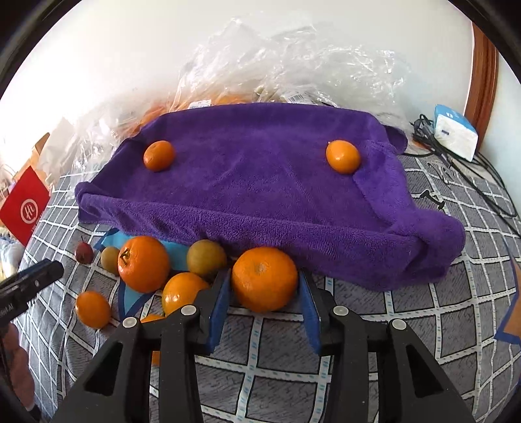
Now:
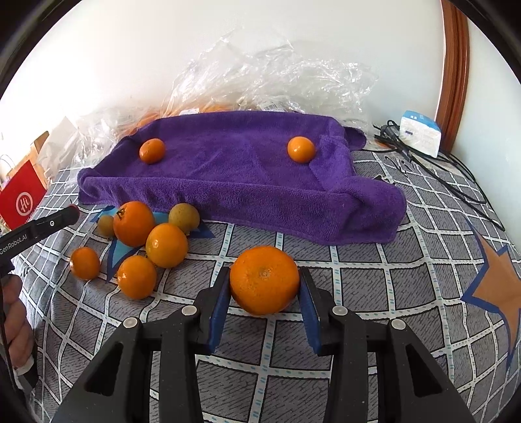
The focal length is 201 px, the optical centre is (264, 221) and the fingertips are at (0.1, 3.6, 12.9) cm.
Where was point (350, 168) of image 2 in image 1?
[406, 189]
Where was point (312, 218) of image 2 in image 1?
[372, 264]
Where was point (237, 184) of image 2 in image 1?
[280, 223]
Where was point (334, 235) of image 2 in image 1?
[391, 280]
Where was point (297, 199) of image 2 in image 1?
[359, 246]
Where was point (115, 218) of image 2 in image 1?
[119, 259]
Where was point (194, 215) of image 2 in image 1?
[220, 256]
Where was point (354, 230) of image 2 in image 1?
[412, 273]
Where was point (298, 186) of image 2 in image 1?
[346, 213]
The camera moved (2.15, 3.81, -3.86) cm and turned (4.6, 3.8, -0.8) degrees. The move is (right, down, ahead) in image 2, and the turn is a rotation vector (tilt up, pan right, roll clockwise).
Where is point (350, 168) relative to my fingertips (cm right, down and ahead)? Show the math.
Match in image 1: (406, 189)
Lens distortion: large, but it mostly cancels out here
Without the rotation = (406, 189) rotated by (-4.6, -3.8, 0.8) degrees = (386, 208)
Shift in y = 208 − 168 = 40 px
Pixels from centre = 208 − 221 = -13 px
Depth = (focal length × move down − pixels from centre × move ahead) / shift = (201 × 3.81 − (-13) × (-3.86)) / 40 = (765.81 − 50.18) / 40 = 715.63 / 40 = 17.9 cm
Right of the camera ≈ 8.4 cm
Down from the camera ≈ -5.2 cm
Offset = (right, down, depth) − fingertips = (8.4, -5.2, 17.9) − (0.1, 3.6, 12.9) = (8.3, -8.8, 5.0) cm
Between the fingers? no
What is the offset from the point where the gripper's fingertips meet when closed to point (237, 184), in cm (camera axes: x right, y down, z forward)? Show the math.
Match in image 1: (280, 223)
Lens distortion: small
Without the rotation = (280, 223) rotated by (-4.6, -3.8, 0.8) degrees = (267, 239)
Shift in y = 239 − 184 = 55 px
Pixels from centre = 239 − 221 = 18 px
Depth = (focal length × move down − pixels from centre × move ahead) / shift = (201 × 3.81 − 18 × (-3.86)) / 55 = (765.81 − (-69.48)) / 55 = 835.29 / 55 = 15.2 cm
Right of the camera = (x − centre x) × depth / focal length = (237 − 264) × 15.2 / 201 = -2.0 cm
Down from the camera = (y − centre y) × depth / focal length = (184 − 221) × 15.2 / 201 = -2.8 cm
Offset = (right, down, depth) − fingertips = (-2.0, -2.8, 15.2) − (0.1, 3.6, 12.9) = (-2.1, -6.4, 2.3) cm
Between the fingers? no
